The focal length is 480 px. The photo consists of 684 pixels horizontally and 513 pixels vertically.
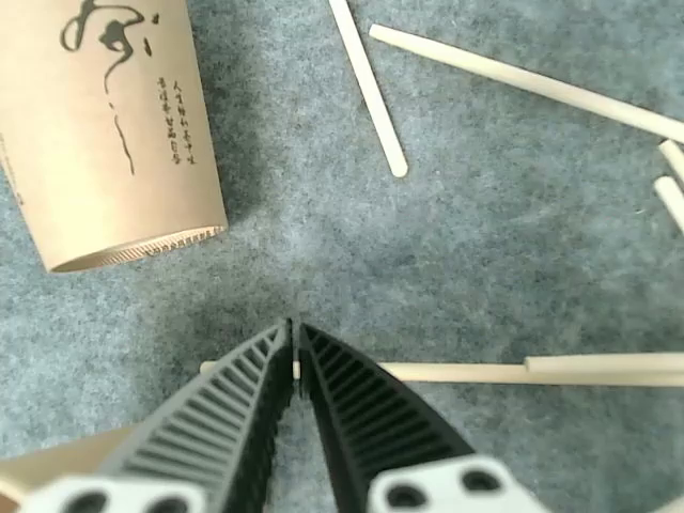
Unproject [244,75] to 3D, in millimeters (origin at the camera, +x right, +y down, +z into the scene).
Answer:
(-32, -61, 161)

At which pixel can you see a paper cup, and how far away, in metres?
(107, 119), 0.113 metres

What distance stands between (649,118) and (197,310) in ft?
0.495

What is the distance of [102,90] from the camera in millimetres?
113

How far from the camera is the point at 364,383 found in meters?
0.101

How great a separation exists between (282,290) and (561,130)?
0.099m

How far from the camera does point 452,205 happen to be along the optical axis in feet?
0.492

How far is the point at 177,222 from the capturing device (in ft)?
0.395

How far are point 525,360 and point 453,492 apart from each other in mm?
85

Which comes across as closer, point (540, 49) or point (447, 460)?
point (447, 460)

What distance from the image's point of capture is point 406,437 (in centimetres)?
8.5

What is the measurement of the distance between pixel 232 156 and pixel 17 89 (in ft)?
0.204

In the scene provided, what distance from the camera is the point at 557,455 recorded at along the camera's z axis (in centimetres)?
14.2

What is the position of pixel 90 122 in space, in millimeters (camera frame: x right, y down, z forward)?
(-58, -31, 112)

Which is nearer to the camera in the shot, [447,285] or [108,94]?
[108,94]

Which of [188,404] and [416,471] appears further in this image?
[188,404]

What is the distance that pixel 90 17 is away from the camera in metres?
0.113

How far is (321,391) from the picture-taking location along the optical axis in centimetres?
10.4
